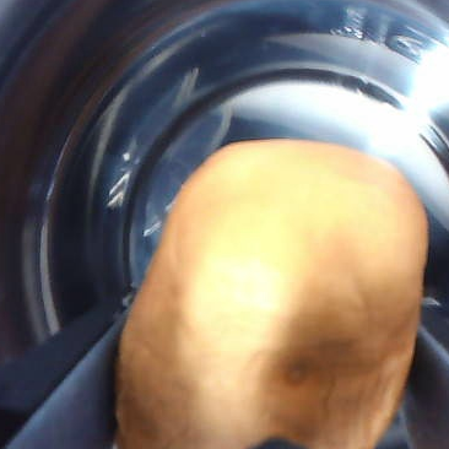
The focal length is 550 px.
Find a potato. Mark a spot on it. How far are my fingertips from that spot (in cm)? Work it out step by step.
Where the fingertips would meet: pixel (269, 298), depth: about 13.4 cm
Potato: pixel (272, 306), depth: about 8.2 cm
Ahead = object depth - fingertip depth = 8.2 - 13.4 = -5.2 cm
Right of the fingertips: about 0.1 cm
Down from the fingertips: about -0.9 cm
Distance = sqrt(ahead^2 + right^2 + down^2) = sqrt((-5.2)^2 + 0.1^2 + (-0.9)^2) = 5.3 cm
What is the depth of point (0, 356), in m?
0.137
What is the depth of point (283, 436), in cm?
7.8
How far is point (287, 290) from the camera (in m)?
0.083
